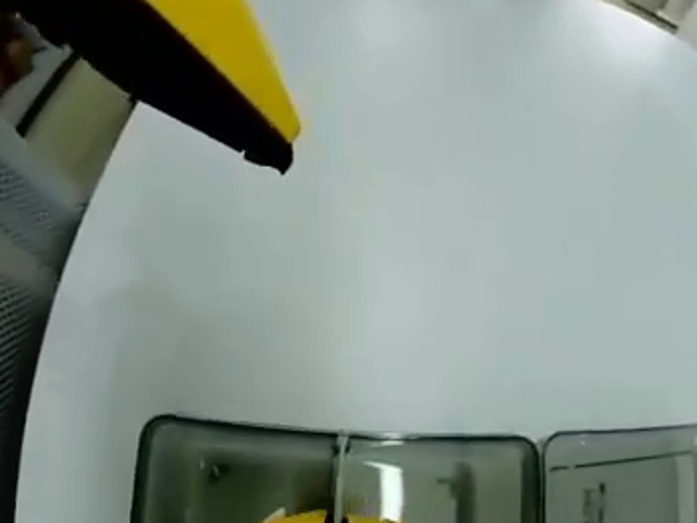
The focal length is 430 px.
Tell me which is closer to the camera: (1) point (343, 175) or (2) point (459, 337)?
(2) point (459, 337)

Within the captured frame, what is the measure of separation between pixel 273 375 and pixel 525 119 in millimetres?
231

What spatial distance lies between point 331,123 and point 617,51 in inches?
15.18

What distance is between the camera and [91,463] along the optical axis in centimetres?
13.1

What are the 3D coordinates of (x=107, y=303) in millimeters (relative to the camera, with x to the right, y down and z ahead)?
(-109, 16, 169)

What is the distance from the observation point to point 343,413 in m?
0.152

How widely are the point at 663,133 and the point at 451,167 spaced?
0.247 meters

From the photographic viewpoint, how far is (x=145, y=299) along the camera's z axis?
0.561 ft

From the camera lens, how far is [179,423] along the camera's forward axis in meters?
0.103

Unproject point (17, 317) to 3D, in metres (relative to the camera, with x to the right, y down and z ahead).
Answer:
(-0.165, 0.021, 0.163)

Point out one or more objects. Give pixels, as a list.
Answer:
- thin clear divider (341, 477)

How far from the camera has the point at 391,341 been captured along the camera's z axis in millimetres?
170

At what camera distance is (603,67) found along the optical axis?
33.7 cm

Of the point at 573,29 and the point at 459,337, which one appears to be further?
the point at 573,29

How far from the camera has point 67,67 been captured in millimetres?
1552

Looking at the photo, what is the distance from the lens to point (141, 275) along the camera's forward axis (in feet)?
0.582

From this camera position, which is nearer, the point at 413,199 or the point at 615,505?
the point at 615,505

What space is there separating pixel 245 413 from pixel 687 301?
25.6 cm
